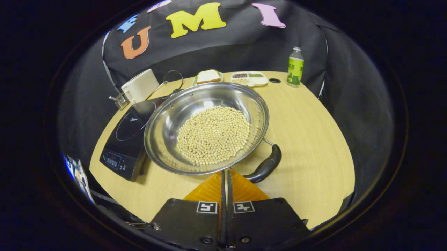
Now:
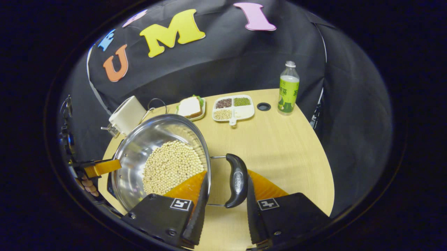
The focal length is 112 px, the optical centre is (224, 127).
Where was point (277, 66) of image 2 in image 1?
[284, 55]
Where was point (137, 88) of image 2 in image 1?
[153, 64]
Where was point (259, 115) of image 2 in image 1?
[271, 84]
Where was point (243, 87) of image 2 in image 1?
[255, 69]
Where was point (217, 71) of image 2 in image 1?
[232, 54]
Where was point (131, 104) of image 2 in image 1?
[147, 74]
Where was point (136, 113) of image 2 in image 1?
[151, 84]
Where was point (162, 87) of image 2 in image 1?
[179, 64]
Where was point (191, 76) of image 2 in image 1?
[209, 56]
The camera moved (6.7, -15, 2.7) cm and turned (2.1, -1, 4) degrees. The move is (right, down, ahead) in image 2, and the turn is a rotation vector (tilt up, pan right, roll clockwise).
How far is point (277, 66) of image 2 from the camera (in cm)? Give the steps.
Same point in image 1: (284, 55)
Lens distortion: too large to triangulate
Depth ≈ 49.9 cm
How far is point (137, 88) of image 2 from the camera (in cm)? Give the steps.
Same point in image 1: (153, 64)
Lens distortion: too large to triangulate
Depth ≈ 55.4 cm
